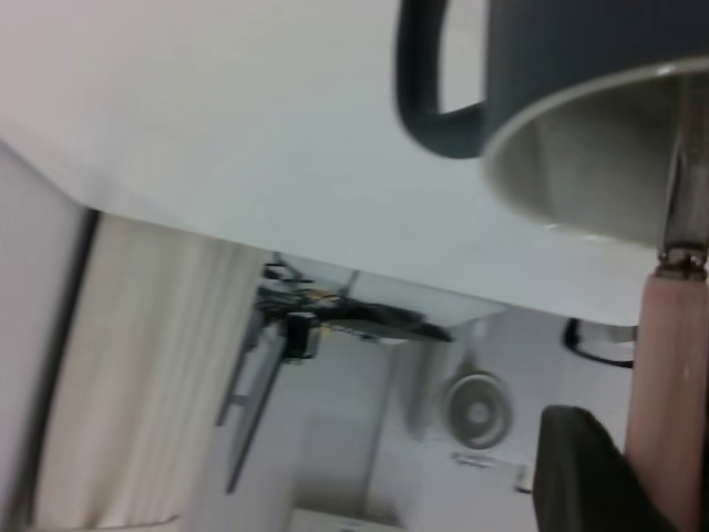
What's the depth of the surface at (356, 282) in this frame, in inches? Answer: Its depth is about 47.6 in.
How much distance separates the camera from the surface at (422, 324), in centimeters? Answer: The surface at (422, 324) sits about 154.4 cm away.
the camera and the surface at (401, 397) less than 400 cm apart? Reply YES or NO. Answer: YES
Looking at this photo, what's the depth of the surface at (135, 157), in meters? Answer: 0.471 m from the camera.
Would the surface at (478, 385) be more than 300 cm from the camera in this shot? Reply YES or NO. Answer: NO
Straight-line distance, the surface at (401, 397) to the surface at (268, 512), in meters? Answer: roughly 0.661 m
